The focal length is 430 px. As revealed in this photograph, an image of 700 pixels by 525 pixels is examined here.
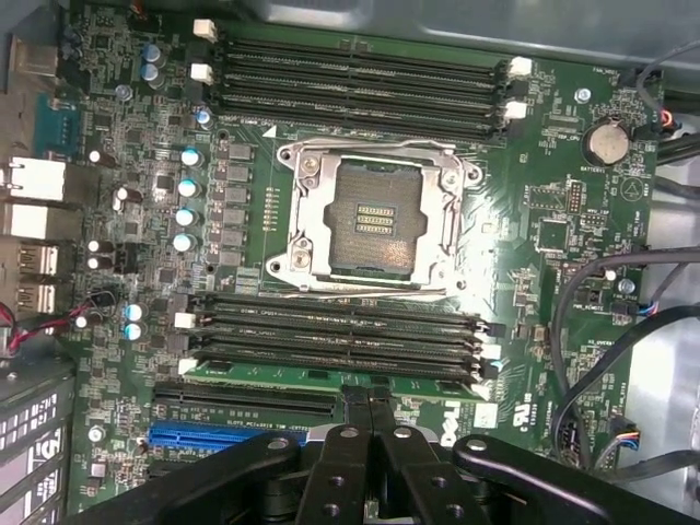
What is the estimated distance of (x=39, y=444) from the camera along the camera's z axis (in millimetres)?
195

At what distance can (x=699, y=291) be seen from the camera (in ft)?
0.75

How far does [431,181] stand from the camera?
8.38 inches

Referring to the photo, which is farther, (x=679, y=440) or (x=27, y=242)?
(x=679, y=440)

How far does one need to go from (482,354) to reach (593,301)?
0.214 feet

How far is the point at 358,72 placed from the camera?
211 mm

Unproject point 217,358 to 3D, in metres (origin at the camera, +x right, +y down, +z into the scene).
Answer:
(-0.066, 0.045, 0.214)

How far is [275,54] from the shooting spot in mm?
209

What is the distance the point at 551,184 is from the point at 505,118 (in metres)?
0.04

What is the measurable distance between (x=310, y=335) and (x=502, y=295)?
3.95 inches

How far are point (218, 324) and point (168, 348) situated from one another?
27mm

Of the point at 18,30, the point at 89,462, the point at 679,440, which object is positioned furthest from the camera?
the point at 679,440

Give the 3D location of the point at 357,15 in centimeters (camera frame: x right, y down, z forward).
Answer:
(0.4, -12.0, 20.3)

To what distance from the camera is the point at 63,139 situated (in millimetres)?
205

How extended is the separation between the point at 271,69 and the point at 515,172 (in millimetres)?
132

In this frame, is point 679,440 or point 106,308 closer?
point 106,308

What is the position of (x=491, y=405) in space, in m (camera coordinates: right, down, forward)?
(0.074, 0.072, 0.223)

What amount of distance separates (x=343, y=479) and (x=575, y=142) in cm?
20.9

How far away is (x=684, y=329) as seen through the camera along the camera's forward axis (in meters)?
0.24

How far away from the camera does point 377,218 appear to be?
0.704 feet

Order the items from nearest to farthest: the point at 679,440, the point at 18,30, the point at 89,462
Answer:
the point at 18,30
the point at 89,462
the point at 679,440

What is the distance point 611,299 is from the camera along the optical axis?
222 millimetres
